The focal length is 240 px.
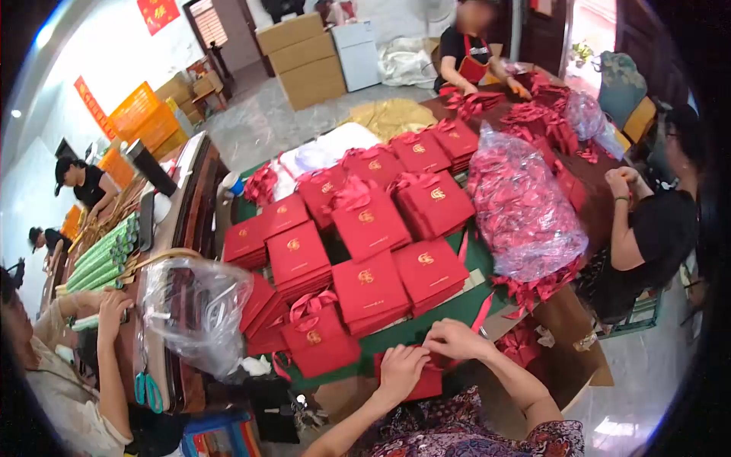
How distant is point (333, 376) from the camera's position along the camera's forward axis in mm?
464

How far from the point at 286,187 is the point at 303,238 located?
10.50 inches

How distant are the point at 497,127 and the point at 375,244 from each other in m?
0.789

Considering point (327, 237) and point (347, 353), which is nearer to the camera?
point (347, 353)

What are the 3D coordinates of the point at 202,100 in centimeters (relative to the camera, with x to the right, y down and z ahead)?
(-209.8, -174.0, 237.8)

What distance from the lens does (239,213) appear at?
0.809m

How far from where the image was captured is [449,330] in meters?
0.399

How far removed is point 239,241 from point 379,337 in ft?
1.543

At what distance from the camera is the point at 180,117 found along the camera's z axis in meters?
2.225

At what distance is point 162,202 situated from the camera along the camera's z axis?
50.3cm

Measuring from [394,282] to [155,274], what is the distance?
1.826ft

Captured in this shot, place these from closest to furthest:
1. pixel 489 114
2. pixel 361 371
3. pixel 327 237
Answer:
pixel 361 371
pixel 327 237
pixel 489 114

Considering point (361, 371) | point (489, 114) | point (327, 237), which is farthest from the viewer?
point (489, 114)

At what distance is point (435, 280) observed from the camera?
48.2 centimetres

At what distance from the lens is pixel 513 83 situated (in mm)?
838

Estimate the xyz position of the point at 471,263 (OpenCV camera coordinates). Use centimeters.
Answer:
(30.1, 9.5, 55.2)

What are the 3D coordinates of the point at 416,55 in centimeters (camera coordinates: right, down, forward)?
(60.0, -168.4, 180.8)

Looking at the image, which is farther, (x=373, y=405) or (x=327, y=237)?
(x=327, y=237)

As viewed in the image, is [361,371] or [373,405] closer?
[373,405]

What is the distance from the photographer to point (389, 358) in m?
0.381

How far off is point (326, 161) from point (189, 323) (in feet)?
2.166

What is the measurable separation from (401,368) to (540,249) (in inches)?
16.01

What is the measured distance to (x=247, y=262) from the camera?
1.958 feet
